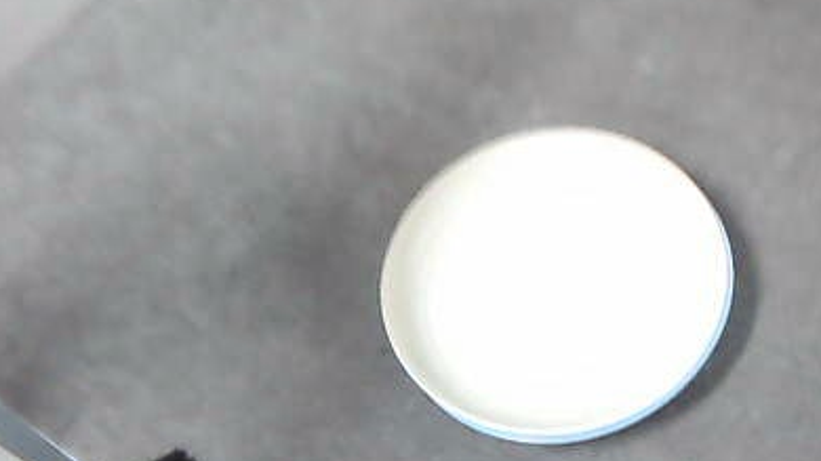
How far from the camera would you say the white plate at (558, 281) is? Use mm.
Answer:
566 mm.
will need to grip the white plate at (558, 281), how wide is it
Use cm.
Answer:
20.0 cm.
